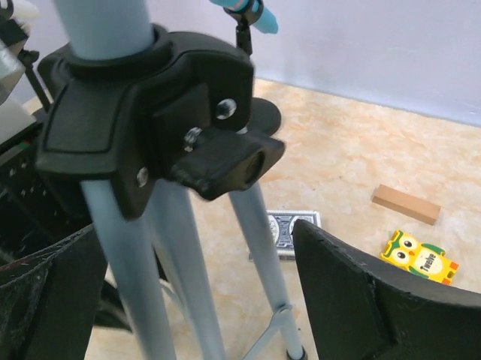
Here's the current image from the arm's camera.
Q: Which way, up or down in the image, would the black hub at (132, 112) have to slide to end up at the blue microphone at (265, 21)?
A: up
Q: Toward which side of the frame must the blue microphone at (265, 21) be moved to get to the black hub at (132, 112)? Say left or right.
A: left
Q: Would carrying the black hub at (132, 112) to the blue microphone at (265, 21) move it farther from the camera or closer to the camera?
A: farther
